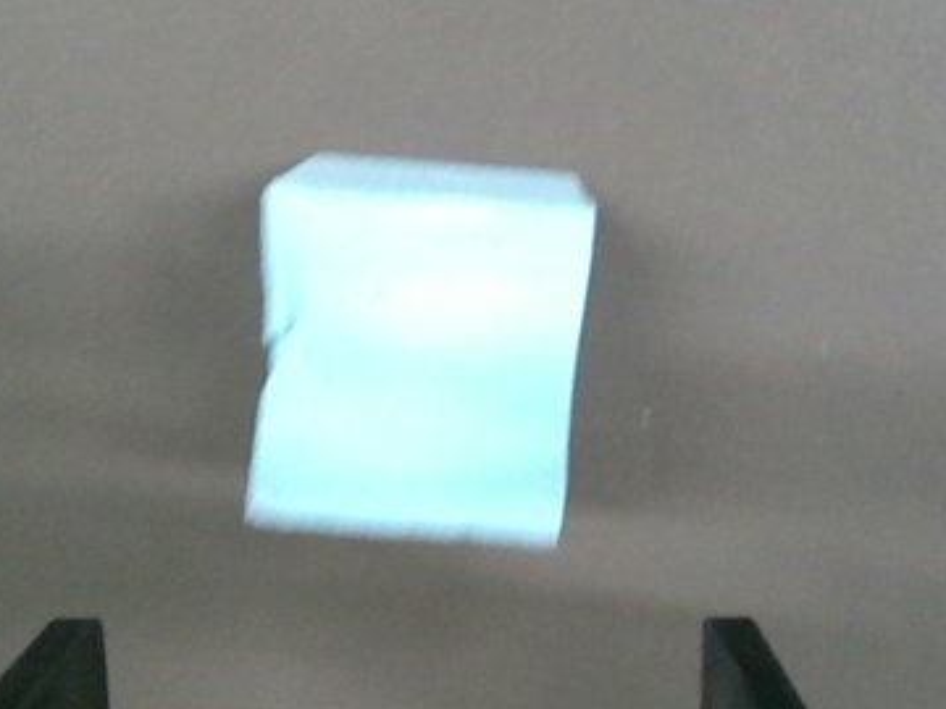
I'd like to know the width of the blue block. Give it in centimeters. No need to be exact. Spell it out.
six centimetres

What's the distance to the blue block from the camera position? Give it in centimeters. No need to be exact. Spell it out.
eighteen centimetres

Report the longest visible dimension of the blue block. Give it in centimeters. No need to be exact. Spell it out.
eight centimetres

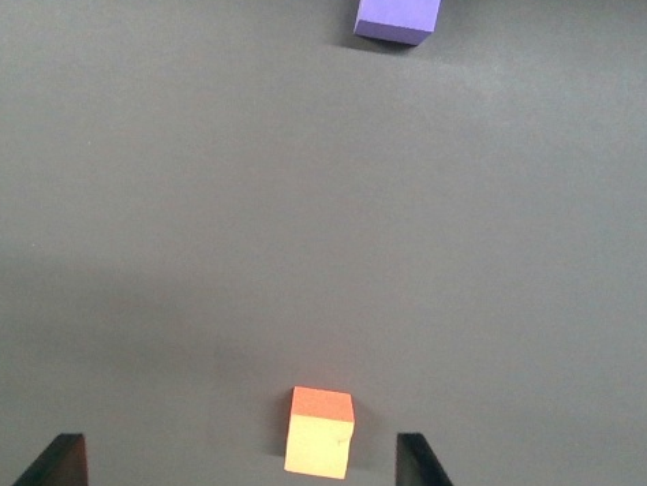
I'd like to know the width of the orange block. Give it in centimeters. No need to be exact. Spell it out.
six centimetres

What's the distance to the orange block from the camera position? Give it in centimeters. No need to be exact. Spell it out.
fifty-one centimetres

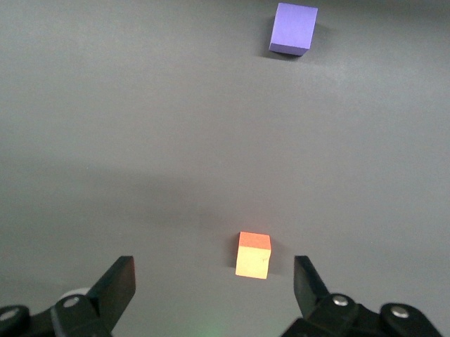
What's the distance to the purple block at (294, 24) from the camera position? Give it in centimeters. No need to be exact. Spell it out.
forty-two centimetres

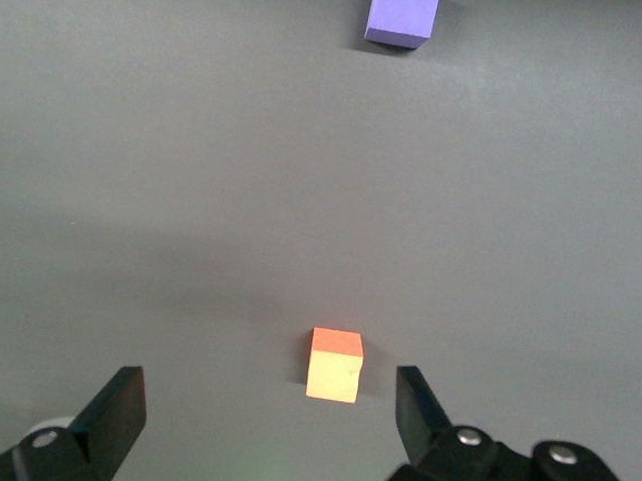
What's the distance to the orange block from the camera position? Give it in centimeters. No need to be exact. Spell it out.
fifty-one centimetres

